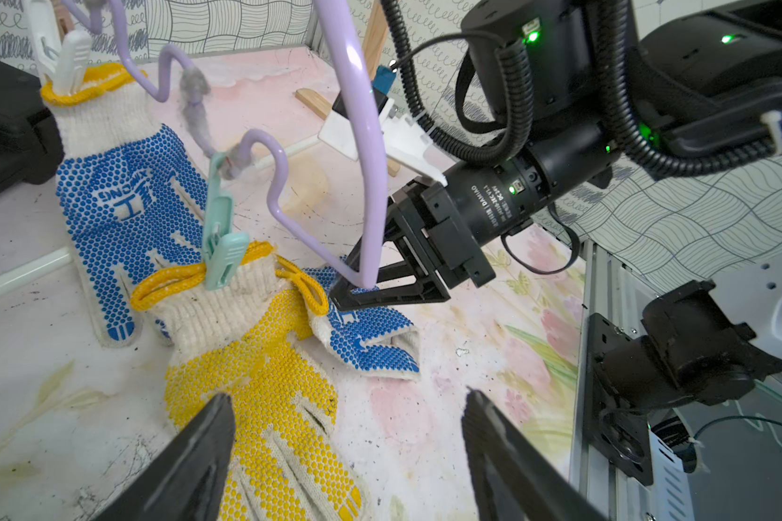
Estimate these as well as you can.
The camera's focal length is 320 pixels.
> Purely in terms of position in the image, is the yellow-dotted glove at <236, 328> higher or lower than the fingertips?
Higher.
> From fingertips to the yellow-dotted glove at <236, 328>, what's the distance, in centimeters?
15.1 centimeters.
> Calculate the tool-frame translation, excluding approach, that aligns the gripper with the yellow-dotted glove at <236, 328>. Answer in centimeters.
7.8 centimeters to the left and 7.0 centimeters down.
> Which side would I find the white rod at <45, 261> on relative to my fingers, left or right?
Left.
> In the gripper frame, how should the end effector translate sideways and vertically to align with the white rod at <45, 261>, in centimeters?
22.7 centimeters to the left and 3.8 centimeters down.
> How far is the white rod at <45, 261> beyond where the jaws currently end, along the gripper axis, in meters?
0.141 meters.
